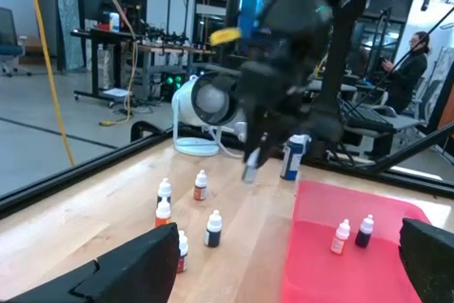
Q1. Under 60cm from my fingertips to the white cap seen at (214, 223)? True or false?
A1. true

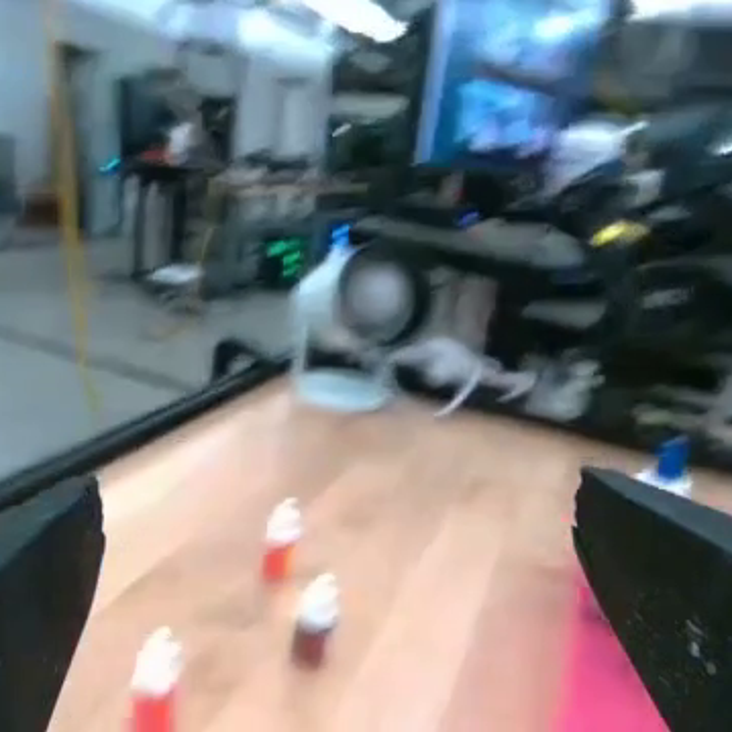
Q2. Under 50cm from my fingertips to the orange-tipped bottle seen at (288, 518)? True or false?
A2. true

